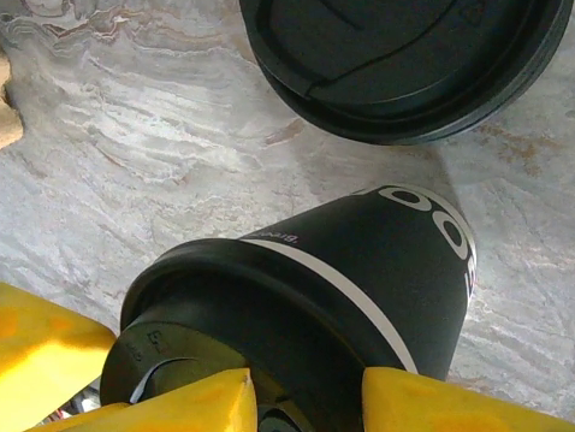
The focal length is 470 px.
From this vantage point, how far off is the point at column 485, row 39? approx. 10.1 centimeters
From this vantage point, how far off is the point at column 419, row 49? approx. 10.7 centimeters
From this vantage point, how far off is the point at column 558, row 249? approx. 16.7 centimeters
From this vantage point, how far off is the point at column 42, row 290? approx. 42.8 centimeters
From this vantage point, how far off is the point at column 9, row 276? approx. 45.9 centimeters
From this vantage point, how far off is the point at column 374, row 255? approx. 12.3 centimeters
